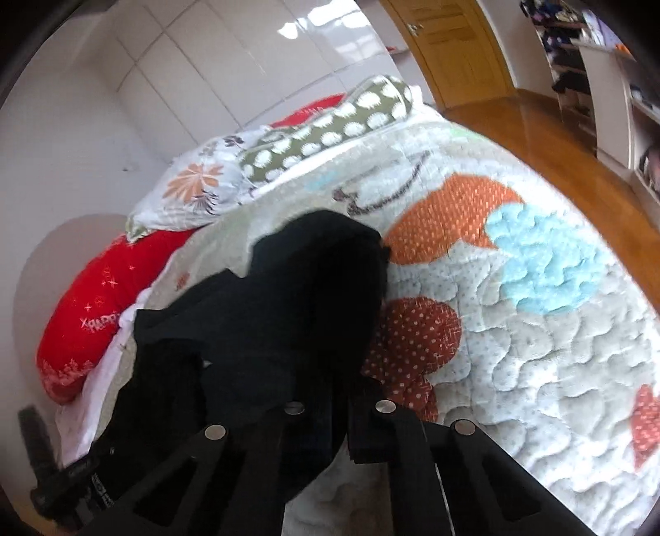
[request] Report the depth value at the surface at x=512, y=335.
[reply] 4.0 inches
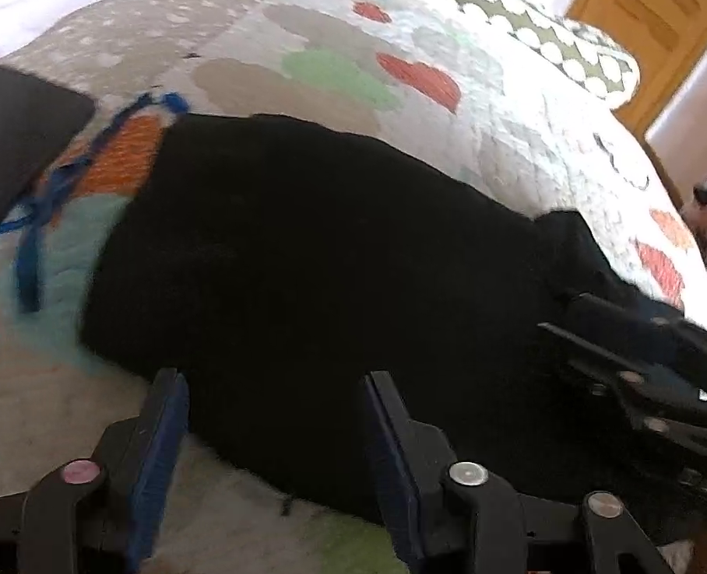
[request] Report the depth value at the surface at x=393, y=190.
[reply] 8.7 inches
